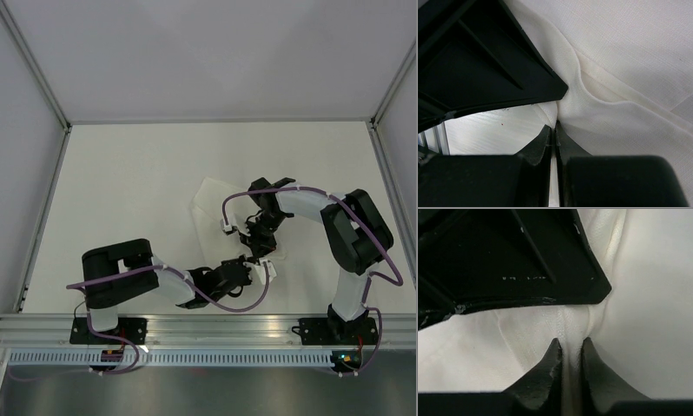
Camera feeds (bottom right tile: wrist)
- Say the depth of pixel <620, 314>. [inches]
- Depth: 5.7 inches.
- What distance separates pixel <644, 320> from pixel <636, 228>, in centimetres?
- I get 4.9 centimetres.
